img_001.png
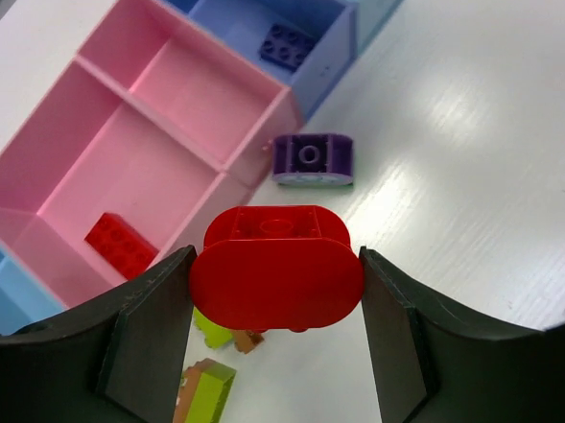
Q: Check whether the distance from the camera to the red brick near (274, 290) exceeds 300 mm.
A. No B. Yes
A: A
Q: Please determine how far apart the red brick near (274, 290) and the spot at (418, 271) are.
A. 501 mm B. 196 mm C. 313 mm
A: B
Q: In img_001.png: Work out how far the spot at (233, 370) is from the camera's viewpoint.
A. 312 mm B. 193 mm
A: A
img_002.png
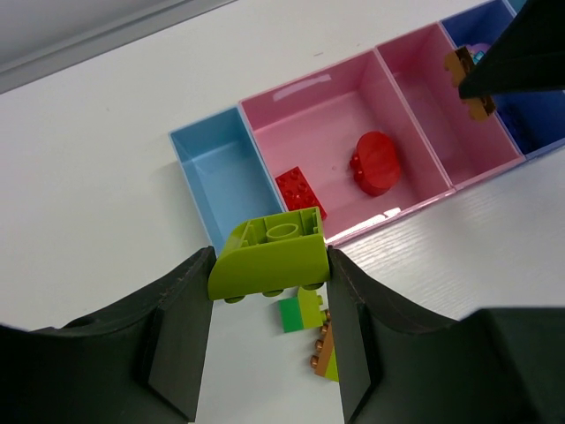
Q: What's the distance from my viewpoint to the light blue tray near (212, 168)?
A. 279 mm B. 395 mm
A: B
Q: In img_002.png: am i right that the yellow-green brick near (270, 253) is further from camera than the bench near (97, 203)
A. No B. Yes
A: A
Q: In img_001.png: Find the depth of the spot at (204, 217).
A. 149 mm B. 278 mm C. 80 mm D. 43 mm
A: B
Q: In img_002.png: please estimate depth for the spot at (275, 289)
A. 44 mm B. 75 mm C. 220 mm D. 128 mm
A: D
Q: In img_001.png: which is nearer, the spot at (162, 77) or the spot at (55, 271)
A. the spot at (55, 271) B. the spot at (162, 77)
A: A
